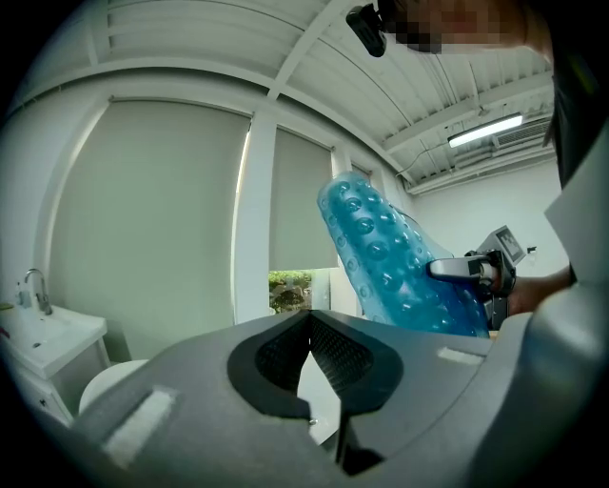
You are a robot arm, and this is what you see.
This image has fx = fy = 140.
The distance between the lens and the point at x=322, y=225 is 1291 millimetres.
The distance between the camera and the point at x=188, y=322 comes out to 640 millimetres.
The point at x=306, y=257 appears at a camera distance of 1165 millimetres.
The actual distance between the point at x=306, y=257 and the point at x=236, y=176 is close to 819 millimetres.
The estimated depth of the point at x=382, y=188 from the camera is 1855 millimetres.
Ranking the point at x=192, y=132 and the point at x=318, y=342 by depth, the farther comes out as the point at x=192, y=132.
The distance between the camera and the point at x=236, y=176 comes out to 917 millimetres.
